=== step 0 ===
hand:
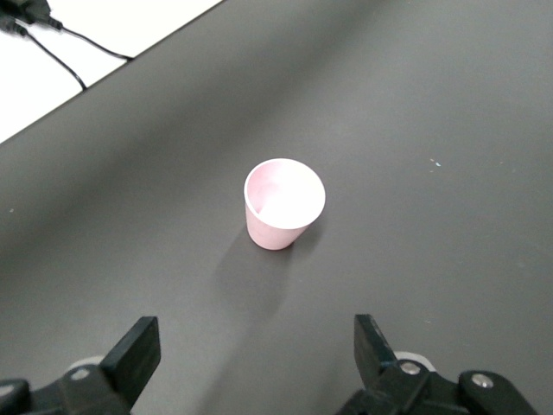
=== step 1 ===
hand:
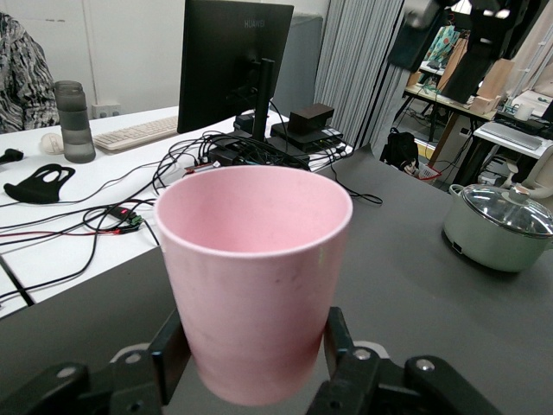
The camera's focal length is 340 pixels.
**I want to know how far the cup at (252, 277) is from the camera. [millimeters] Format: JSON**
{"estimate_mm": 96}

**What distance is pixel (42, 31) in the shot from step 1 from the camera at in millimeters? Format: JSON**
{"estimate_mm": 1787}

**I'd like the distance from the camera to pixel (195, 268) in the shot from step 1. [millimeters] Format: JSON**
{"estimate_mm": 99}

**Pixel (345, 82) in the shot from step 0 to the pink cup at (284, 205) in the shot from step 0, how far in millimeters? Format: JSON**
{"estimate_mm": 265}

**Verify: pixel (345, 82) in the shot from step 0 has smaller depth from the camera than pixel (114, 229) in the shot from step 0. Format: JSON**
{"estimate": false}

